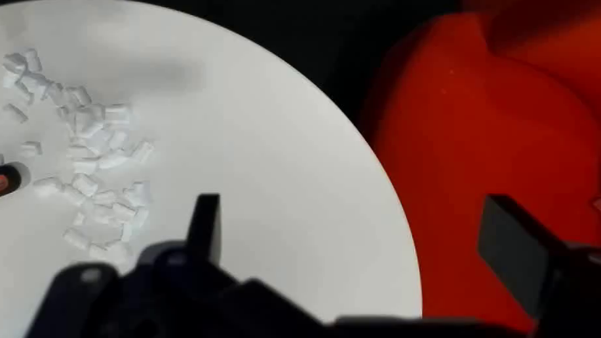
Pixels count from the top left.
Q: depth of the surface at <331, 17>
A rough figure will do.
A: 154 cm
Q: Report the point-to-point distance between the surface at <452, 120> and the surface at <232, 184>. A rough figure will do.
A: 58 cm
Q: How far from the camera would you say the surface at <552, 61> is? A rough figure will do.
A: 97 cm
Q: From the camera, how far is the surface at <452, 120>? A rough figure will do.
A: 104 cm
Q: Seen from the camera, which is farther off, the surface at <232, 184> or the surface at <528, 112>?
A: The surface at <528, 112>
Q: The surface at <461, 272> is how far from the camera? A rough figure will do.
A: 108 cm
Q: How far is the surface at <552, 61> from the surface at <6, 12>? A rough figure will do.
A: 94 cm
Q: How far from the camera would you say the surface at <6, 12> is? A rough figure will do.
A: 55 cm
